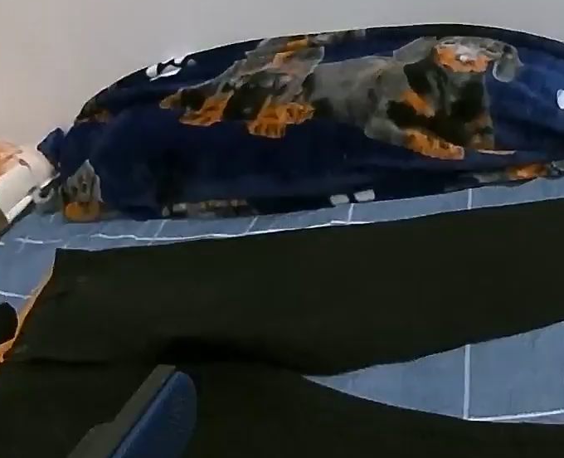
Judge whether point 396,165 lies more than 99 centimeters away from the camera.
No.
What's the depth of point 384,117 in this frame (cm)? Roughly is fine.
53
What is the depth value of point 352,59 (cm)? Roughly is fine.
60
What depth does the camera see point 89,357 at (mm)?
418
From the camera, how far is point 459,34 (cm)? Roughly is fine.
59
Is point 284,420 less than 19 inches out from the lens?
Yes.
